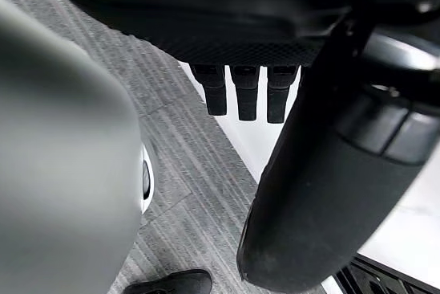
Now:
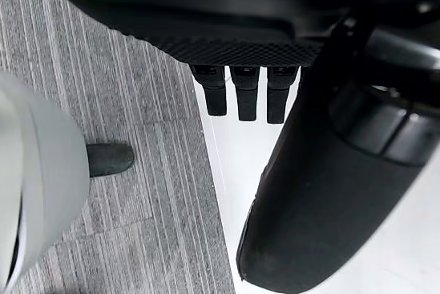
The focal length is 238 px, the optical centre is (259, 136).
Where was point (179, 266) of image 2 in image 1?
[230, 224]
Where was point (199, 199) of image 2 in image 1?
[226, 164]
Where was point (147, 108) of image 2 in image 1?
[144, 99]
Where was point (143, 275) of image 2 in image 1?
[204, 241]
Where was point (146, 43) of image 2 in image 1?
[116, 36]
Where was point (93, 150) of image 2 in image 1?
hidden
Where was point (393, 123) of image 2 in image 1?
on the gripper
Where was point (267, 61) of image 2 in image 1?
on the gripper
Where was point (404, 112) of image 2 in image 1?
on the gripper
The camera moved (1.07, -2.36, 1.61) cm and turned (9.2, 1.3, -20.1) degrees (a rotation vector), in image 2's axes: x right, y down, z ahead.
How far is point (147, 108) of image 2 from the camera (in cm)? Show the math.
In image 1: (144, 99)
Lens distortion: small
With the camera's turn undone = (144, 99) rotated by (-9.2, -1.3, 20.1) degrees = (153, 99)
Parallax in y = 99 - 108 = -9 px, too small to triangulate
Depth by eye ≈ 57.0 cm
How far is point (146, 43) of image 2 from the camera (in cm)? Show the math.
In image 1: (116, 36)
Lens distortion: small
With the camera's turn undone = (116, 36) rotated by (-9.2, -1.3, 20.1) degrees = (153, 36)
Parallax in x = 153 - 146 = 7 px, too small to triangulate
Depth by eye ≈ 58.4 cm
